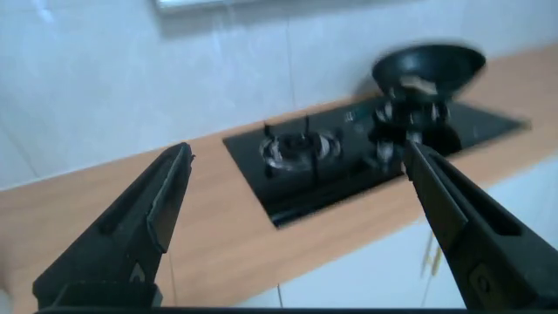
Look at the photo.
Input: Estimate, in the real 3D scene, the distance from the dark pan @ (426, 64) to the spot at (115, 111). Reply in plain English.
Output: The Euclidean distance from the dark pan @ (426, 64) to the spot at (115, 111) measures 34.9in.
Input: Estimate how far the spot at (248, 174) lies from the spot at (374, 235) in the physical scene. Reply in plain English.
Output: Taking depth into account, the spot at (374, 235) and the spot at (248, 174) are 11.1in apart.
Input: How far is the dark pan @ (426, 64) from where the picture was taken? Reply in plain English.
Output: From where the picture was taken, the dark pan @ (426, 64) is about 33.1in away.
